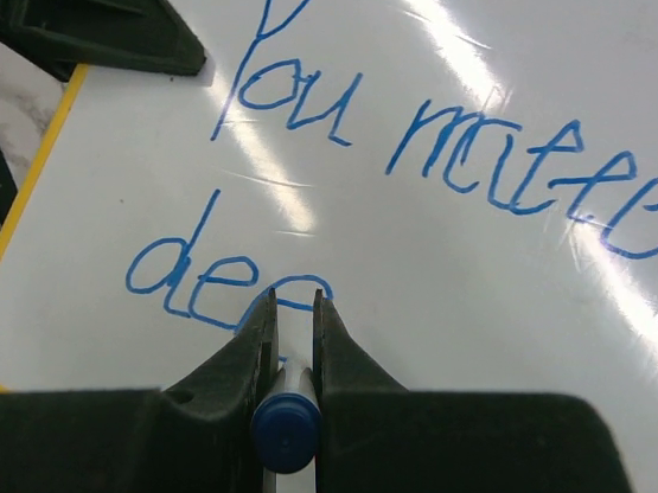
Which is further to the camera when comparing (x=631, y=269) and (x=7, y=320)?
(x=7, y=320)

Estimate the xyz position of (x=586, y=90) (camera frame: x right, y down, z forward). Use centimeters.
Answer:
(10.5, -6.4, 19.1)

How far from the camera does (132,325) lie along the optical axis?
0.200 m

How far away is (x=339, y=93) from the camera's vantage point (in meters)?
0.202

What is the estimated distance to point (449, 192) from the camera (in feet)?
0.635

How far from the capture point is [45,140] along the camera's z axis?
0.213 metres

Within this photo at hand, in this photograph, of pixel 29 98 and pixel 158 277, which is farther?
pixel 29 98

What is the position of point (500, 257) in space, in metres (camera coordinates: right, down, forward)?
(0.069, 0.005, 0.189)

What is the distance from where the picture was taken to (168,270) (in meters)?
0.201

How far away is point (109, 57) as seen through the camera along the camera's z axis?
202 millimetres

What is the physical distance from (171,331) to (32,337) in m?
0.065

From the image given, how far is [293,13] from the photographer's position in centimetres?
20.7

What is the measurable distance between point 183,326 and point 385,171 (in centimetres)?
10.9

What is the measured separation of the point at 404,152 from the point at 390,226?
3.2 centimetres

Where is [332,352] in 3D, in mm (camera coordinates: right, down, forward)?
(1, 22, 98)

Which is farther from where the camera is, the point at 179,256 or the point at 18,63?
the point at 18,63

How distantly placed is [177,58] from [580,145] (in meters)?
0.175

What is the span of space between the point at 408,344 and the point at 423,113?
0.097 metres

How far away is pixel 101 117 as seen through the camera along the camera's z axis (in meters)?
0.211

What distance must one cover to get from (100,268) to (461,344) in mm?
159

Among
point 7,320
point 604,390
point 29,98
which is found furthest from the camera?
point 29,98

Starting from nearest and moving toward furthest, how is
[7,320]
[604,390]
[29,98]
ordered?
[604,390] < [7,320] < [29,98]

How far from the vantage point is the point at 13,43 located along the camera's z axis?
0.206m
